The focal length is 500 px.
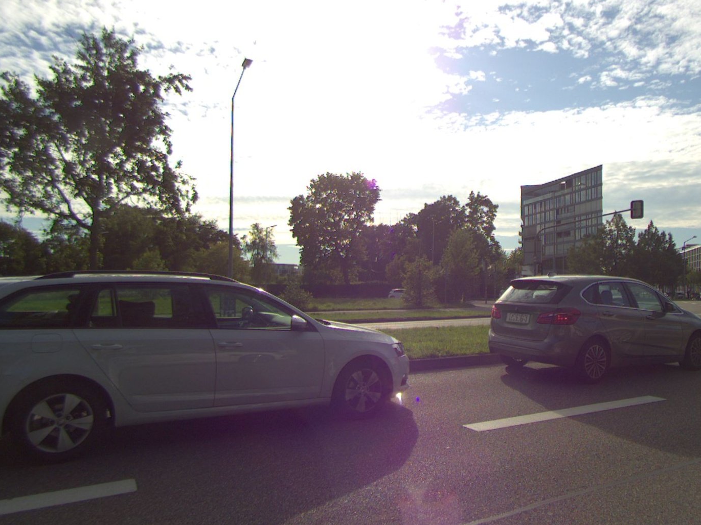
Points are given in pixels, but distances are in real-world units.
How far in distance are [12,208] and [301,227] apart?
5956 centimetres

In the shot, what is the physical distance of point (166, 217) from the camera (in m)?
21.5

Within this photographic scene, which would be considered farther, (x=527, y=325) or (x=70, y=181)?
(x=70, y=181)

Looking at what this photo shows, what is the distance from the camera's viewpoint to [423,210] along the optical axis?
7886cm

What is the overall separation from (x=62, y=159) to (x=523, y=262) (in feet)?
83.9

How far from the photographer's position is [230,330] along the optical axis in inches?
187

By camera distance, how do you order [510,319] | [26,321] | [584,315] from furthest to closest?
[510,319] → [584,315] → [26,321]

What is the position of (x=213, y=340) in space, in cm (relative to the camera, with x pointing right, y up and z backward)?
(-121, -68, -463)

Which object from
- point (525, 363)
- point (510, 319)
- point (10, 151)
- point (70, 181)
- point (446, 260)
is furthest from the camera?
point (446, 260)

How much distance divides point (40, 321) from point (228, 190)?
62.1 ft

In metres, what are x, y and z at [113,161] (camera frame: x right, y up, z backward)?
(-9.83, 4.08, -22.17)

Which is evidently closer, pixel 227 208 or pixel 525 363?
pixel 525 363

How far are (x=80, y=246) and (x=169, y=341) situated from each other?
829 inches

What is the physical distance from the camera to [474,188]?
248ft

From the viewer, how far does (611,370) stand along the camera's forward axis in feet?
25.5

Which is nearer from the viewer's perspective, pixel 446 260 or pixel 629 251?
pixel 446 260

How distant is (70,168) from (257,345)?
1945 centimetres

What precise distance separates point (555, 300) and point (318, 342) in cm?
385

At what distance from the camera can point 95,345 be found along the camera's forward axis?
14.0ft

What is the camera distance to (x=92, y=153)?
21569 millimetres

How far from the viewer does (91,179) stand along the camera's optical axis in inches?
872

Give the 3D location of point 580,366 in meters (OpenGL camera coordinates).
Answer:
(3.29, -1.43, -6.92)

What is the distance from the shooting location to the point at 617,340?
7283mm
